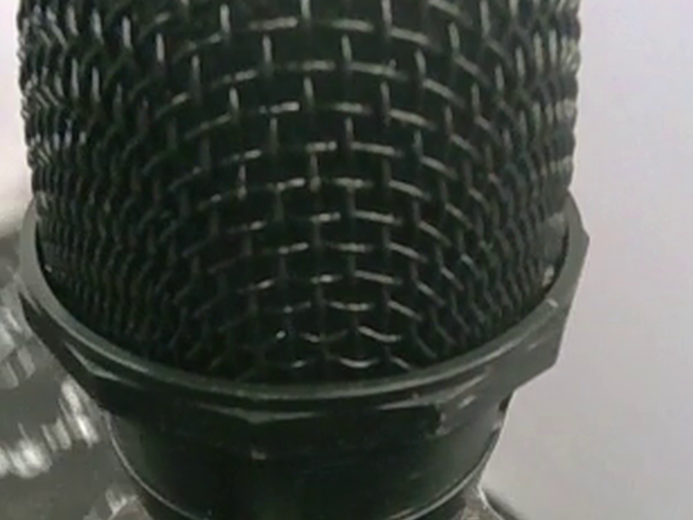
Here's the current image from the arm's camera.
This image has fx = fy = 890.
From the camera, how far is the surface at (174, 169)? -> 0.070 meters or so.
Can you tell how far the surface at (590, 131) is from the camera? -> About 0.558 meters from the camera.
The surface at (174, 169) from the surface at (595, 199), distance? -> Looks like 0.532 meters.
